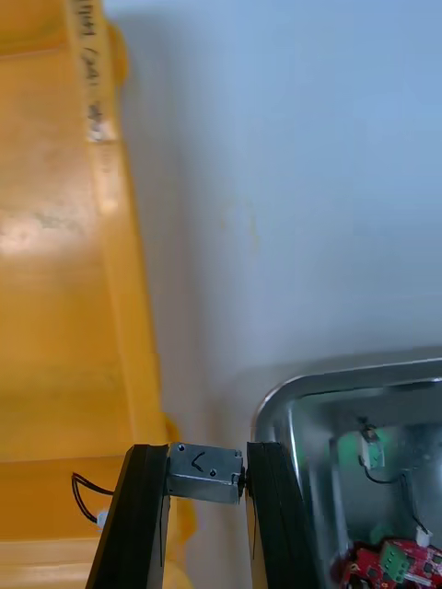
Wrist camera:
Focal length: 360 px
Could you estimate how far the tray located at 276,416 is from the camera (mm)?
215mm
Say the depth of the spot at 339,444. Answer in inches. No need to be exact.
10in
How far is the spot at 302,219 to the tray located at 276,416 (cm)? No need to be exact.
12cm
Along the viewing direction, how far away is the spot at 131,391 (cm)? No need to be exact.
18cm
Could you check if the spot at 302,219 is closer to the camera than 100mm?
no
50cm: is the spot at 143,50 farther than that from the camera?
no
